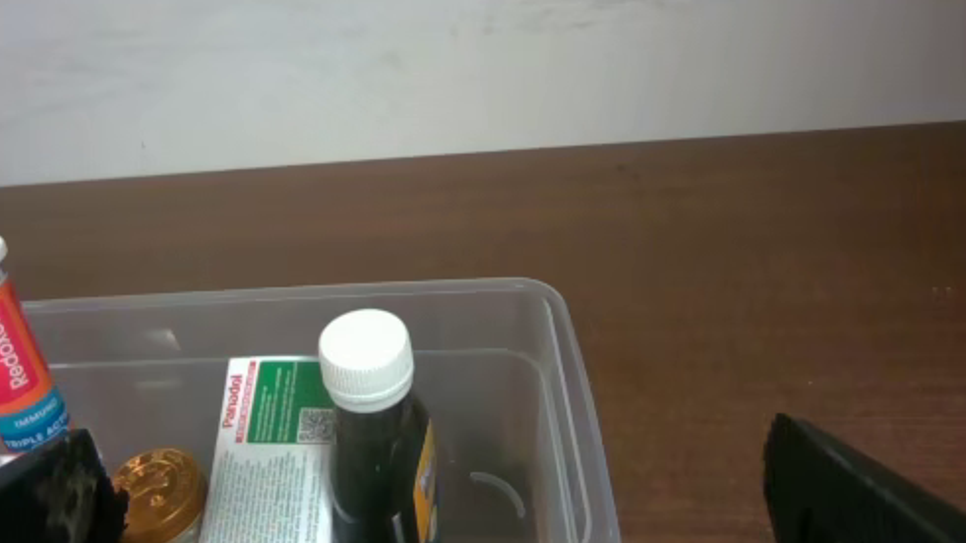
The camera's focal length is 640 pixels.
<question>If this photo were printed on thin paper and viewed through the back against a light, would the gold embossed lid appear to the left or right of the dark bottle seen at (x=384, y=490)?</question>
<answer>right</answer>
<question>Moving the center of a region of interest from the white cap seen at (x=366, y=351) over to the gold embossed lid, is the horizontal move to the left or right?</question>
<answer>left</answer>
